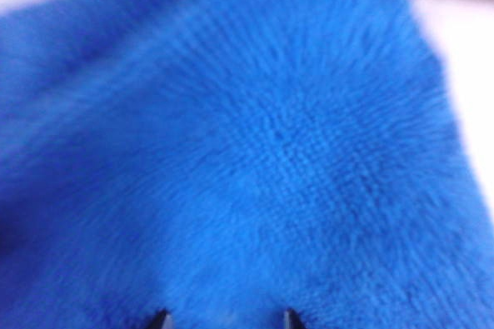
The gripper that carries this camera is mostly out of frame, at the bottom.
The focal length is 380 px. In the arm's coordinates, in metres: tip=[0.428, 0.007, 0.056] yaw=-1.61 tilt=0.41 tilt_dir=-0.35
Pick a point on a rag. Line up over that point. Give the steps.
Rag: at (267, 152)
Going straight down, the gripper lands at: (226, 274)
Gap right in the image ≈ 0.013 m
Gap up in the image ≈ 0.038 m
Image right, in the arm's axes = (cos(yaw), sin(yaw)) = (cos(-1.61), sin(-1.61)) = (-0.039, -0.999)
Image up, in the arm's axes = (-sin(yaw), cos(yaw)) = (0.999, -0.039)
Move = gap right × image right + gap up × image up = 0.013 × (-0.039, -0.999) + 0.038 × (0.999, -0.039) = (0.037, -0.014) m
Target = tip + move = (0.428, 0.007) + (0.037, -0.014) = (0.465, -0.007) m
Length of the move = √(0.037² + (-0.014)²) = 0.040 m
Already lined up (within 0.02 m)? 0.040 ≥ 0.02, so no
